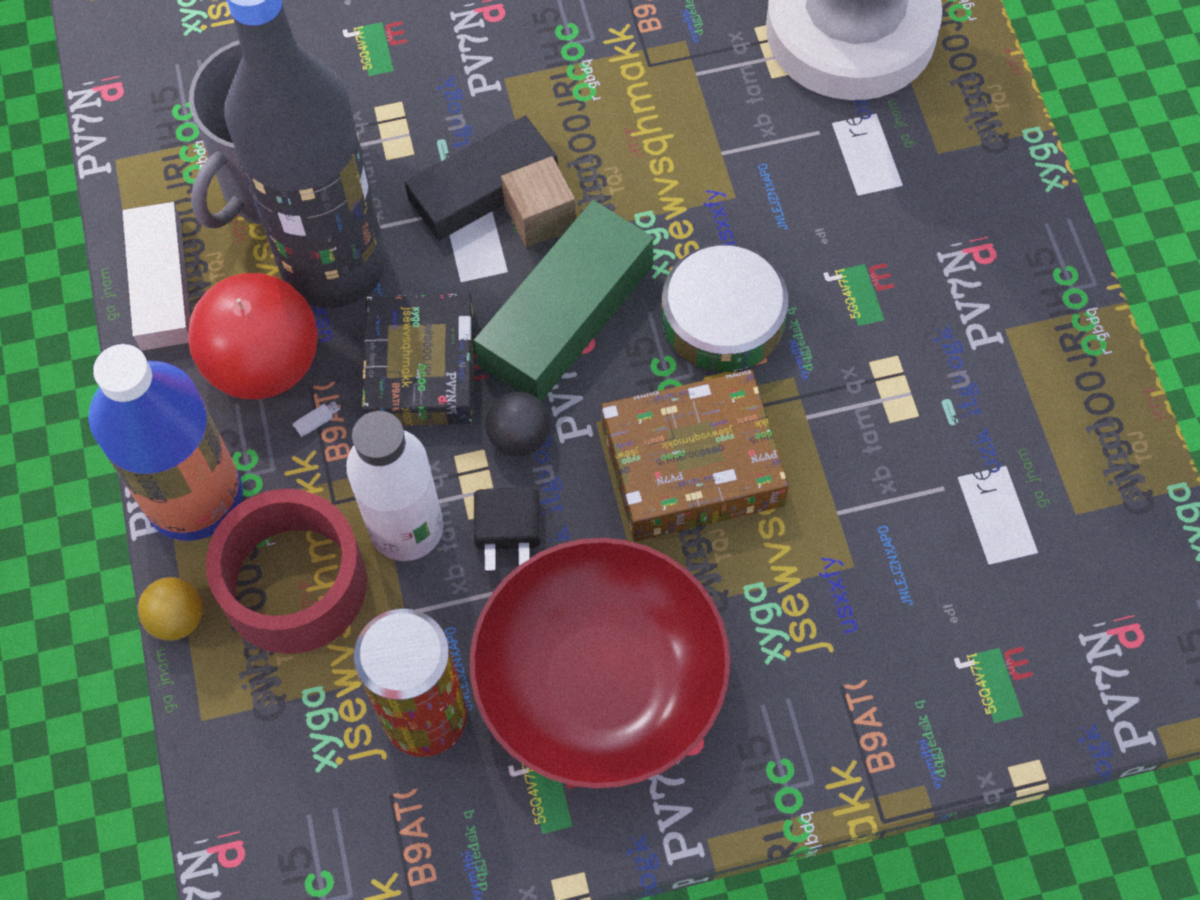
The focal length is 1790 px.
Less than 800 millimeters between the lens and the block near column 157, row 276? No.
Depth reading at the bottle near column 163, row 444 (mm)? 1057 millimeters.
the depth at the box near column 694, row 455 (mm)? 1157 millimeters.
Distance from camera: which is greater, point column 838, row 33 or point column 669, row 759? Point column 838, row 33.
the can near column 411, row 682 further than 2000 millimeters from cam No.
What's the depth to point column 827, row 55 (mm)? 1286 millimeters.
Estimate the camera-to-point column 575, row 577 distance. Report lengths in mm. 1140 millimeters.
